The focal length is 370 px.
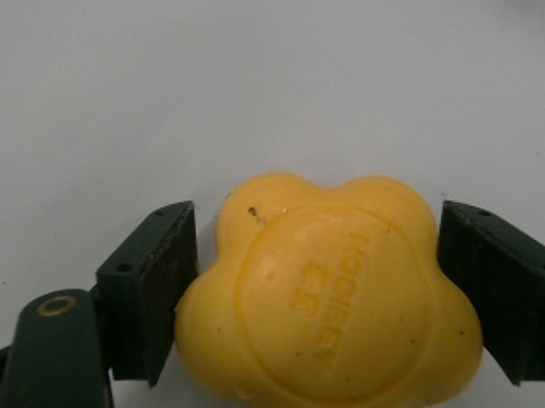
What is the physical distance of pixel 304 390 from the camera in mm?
68

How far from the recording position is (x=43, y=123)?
0.410 feet

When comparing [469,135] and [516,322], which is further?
[469,135]

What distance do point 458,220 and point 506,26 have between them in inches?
4.09

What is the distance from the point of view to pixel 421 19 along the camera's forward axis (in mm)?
141

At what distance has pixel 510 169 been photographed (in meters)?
0.121

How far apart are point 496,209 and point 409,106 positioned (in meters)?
0.045

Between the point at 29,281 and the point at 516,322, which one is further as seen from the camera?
the point at 29,281

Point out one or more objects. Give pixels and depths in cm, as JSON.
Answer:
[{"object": "yellow soap", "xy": [326, 298], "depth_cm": 7.1}]

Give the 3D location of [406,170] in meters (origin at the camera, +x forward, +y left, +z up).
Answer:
(0.120, -0.044, 0.011)

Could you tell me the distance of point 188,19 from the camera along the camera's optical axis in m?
0.140

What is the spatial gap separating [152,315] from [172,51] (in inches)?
4.01

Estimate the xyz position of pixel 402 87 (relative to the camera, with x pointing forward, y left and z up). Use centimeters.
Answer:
(13.1, -4.6, 4.2)

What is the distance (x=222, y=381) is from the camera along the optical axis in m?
0.071

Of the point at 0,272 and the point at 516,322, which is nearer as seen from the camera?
the point at 516,322

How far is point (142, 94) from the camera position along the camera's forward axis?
0.423ft

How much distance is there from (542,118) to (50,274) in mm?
169

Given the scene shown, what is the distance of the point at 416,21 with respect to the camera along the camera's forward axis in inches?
5.53
